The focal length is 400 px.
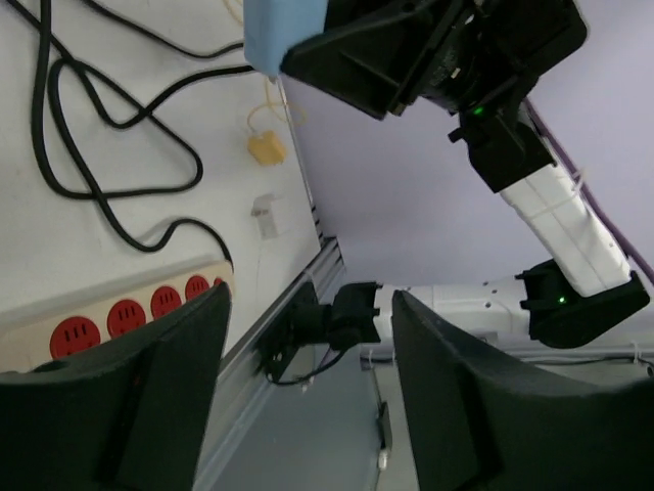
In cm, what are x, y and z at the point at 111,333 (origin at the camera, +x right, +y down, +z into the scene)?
(-16.6, 6.7, 30.8)

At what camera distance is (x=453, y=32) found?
9.57 inches

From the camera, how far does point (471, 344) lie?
92 millimetres

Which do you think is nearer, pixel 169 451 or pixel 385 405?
pixel 169 451

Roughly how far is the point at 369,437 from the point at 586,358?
0.495 metres

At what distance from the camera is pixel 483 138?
0.327 meters

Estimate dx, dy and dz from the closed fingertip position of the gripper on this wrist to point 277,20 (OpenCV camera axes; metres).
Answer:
(-0.017, -0.126, 0.041)

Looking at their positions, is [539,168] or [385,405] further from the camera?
[385,405]

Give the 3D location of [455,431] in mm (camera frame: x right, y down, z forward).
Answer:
(25, 35, 76)

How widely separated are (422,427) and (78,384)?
7.9cm

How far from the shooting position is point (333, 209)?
0.858m

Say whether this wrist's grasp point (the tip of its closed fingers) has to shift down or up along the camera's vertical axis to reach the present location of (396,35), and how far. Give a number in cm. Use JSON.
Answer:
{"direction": "up", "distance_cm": 14.2}

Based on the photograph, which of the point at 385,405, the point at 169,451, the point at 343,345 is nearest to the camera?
the point at 169,451

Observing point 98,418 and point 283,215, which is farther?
point 283,215

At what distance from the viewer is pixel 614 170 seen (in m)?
0.664

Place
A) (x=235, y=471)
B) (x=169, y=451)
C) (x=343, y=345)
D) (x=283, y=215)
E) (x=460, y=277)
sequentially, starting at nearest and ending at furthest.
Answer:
(x=169, y=451)
(x=235, y=471)
(x=343, y=345)
(x=283, y=215)
(x=460, y=277)

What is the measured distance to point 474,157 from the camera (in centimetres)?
33.6

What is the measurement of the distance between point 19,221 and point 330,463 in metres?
0.641

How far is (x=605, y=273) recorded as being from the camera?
41.1cm

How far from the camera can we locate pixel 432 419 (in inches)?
3.67

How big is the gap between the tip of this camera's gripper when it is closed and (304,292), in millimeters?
537

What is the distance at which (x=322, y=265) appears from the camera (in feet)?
2.599

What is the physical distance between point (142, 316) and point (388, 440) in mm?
869

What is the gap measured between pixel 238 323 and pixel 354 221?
41.0 cm

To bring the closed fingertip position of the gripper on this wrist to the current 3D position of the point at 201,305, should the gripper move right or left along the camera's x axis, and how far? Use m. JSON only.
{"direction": "left", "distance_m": 0.031}

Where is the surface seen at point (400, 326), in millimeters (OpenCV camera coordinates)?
(25, 27, 135)

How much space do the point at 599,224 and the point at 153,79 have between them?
1.575 feet
